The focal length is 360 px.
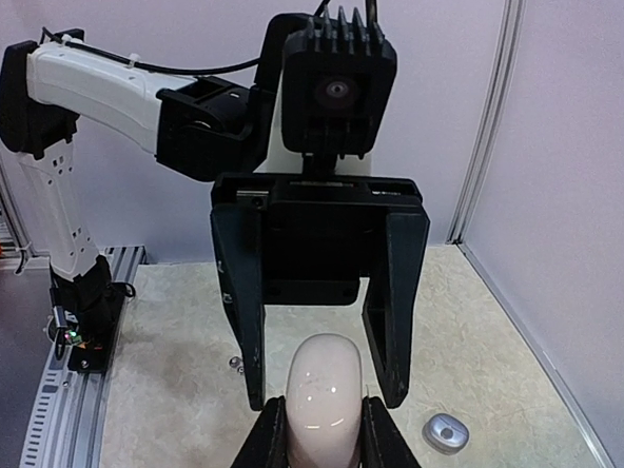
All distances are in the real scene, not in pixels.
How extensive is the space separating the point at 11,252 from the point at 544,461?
1116 millimetres

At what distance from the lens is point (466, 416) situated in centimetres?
44.8

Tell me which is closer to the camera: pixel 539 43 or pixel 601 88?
pixel 601 88

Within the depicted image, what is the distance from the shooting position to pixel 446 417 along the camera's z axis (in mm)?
423

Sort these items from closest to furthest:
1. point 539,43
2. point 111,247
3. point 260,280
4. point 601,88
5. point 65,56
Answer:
point 260,280 < point 65,56 < point 601,88 < point 539,43 < point 111,247

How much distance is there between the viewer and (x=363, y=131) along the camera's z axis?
134mm

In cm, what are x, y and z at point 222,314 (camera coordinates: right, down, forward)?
(-15.2, 13.7, 59.1)

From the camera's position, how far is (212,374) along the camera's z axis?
0.492 m

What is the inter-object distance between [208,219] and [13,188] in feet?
1.445

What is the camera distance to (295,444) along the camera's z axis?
0.257 feet

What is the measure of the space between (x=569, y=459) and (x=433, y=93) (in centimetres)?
68.1

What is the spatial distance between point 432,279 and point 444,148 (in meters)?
0.276

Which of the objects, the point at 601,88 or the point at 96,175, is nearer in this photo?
the point at 601,88

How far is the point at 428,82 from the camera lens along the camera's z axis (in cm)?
61.6

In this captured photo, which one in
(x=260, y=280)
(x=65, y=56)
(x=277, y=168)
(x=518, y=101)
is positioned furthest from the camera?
(x=518, y=101)

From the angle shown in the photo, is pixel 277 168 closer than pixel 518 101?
Yes

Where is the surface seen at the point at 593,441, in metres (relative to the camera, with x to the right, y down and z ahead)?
(0.448, 0.335, 0.383)

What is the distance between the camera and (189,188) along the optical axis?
0.663 meters

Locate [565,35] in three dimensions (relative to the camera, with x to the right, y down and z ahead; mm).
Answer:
(427, -335, 436)

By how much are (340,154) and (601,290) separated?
0.538m

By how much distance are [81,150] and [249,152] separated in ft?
1.743

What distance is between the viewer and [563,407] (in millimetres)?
444

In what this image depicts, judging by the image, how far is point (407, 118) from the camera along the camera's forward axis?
654 millimetres
